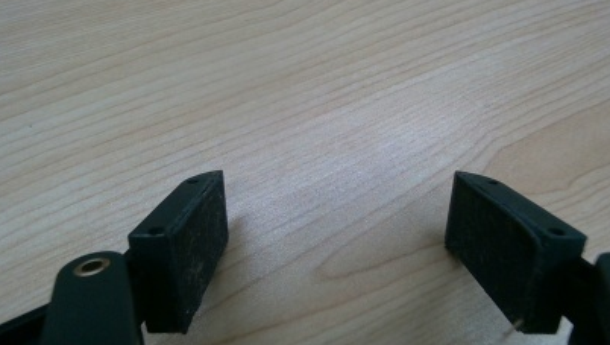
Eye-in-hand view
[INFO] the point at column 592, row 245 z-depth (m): 0.107
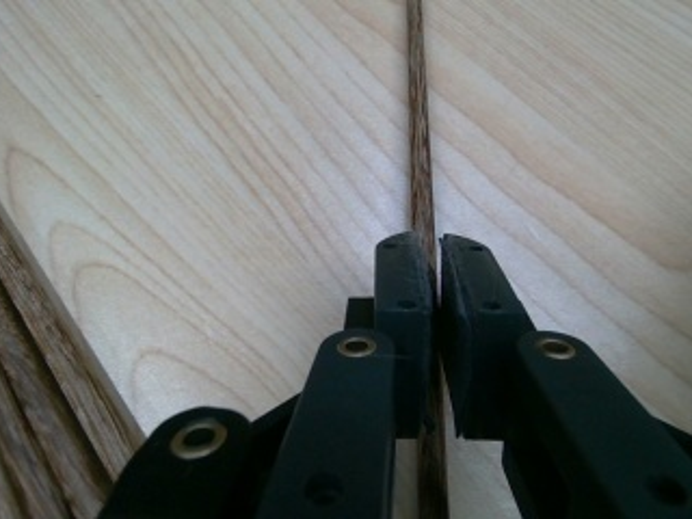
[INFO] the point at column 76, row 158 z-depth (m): 0.140
